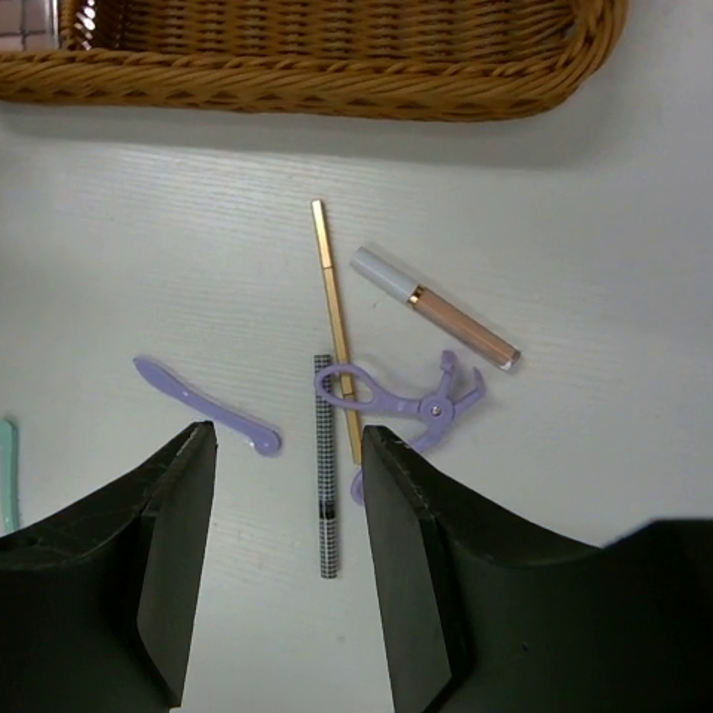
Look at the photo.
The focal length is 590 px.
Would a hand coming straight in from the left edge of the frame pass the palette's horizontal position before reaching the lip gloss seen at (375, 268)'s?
yes
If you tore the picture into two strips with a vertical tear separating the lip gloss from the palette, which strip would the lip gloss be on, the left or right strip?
right
